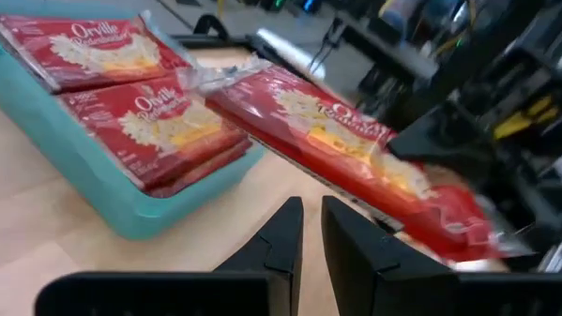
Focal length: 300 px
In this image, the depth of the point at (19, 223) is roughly 0.21 metres.
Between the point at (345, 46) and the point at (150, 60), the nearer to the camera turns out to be the point at (150, 60).
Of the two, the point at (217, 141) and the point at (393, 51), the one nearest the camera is the point at (217, 141).
